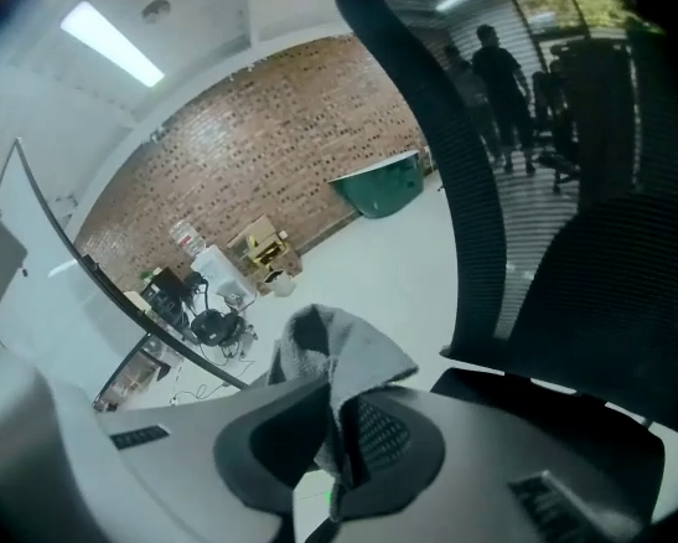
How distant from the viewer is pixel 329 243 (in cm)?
242.9

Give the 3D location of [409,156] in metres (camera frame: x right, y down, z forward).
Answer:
(0.898, -1.465, 2.119)

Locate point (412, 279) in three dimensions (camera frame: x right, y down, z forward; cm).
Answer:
(52.0, 5.4, 128.0)

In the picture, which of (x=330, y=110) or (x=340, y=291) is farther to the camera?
(x=330, y=110)

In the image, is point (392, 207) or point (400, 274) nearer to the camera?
point (400, 274)

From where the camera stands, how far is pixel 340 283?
1.67 meters

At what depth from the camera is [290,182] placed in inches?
86.22

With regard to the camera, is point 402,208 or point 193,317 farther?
point 402,208

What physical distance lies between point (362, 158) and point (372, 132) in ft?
1.36

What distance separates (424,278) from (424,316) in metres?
0.32

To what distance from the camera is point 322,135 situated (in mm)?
2100

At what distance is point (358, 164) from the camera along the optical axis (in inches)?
93.22

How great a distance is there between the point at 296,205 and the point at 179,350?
7.054 feet

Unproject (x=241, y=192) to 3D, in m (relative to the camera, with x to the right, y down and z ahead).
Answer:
(-1.180, -0.972, 2.036)

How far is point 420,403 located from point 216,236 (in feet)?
8.61

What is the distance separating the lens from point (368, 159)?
238.1cm

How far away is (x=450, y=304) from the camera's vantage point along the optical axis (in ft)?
3.22

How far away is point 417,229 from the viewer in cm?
171.9

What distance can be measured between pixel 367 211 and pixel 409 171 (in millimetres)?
750

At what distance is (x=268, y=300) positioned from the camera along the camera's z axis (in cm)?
207.8

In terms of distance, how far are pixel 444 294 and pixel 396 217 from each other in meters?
1.32
